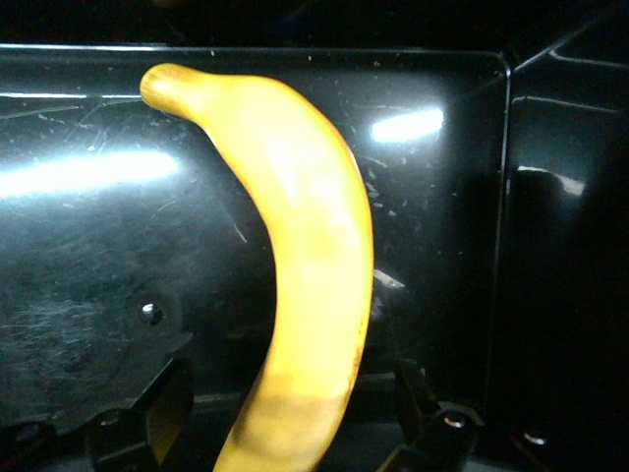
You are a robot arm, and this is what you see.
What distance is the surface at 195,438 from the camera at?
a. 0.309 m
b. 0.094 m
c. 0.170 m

c.

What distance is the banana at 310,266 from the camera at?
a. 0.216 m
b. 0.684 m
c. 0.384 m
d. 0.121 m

d.

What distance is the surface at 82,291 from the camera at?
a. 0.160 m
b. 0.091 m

a.

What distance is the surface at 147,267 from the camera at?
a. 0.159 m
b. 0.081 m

a.

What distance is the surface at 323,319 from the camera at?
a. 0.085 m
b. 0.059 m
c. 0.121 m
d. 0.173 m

c.

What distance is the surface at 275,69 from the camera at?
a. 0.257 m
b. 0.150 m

b.

